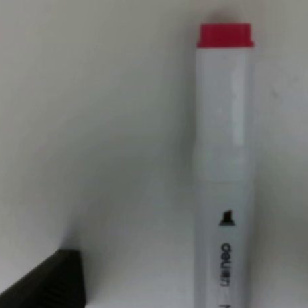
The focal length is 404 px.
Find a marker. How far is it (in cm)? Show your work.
Position in the image: (224, 166)
Endpoints: (194, 171), (253, 171)
Apparent size = 253 - 194 = 59 px
Physical size ≈ 1.5 cm
Depth = focal length * physical size / apparent size = 404 * 1.5 / 59 = 10.3 cm
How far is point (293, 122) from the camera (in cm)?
10.8
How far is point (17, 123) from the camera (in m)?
0.108
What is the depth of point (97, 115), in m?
0.107
